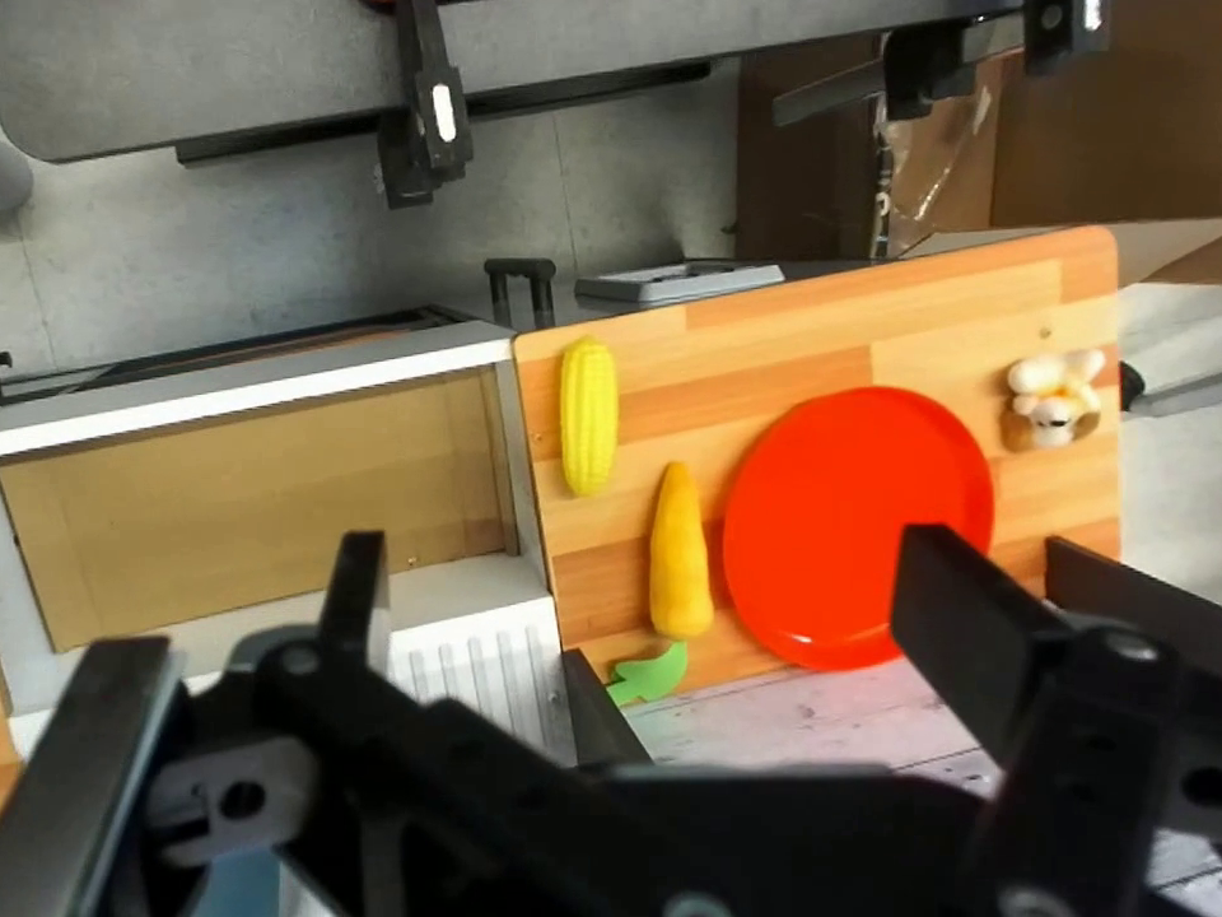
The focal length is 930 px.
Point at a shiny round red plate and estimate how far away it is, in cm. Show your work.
Location: (862, 466)
Endpoints: (754, 635), (944, 409)
Span in pixels = √((944 - 754)² + (635 - 409)²) = 295 px
True span ≈ 18.3 cm
Depth = focal length × true span / span in pixels = 930 × 18.3 / 295 = 57.7 cm
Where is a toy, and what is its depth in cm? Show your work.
Location: (1049, 380)
Endpoints: (1055, 354), (1055, 447)
Span in pixels = 447 - 354 = 93 px
True span ≈ 6.0 cm
Depth = focal length × true span / span in pixels = 930 × 6.0 / 93 = 60.0 cm
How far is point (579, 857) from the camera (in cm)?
7.4
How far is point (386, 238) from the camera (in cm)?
114.9
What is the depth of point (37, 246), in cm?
108.3
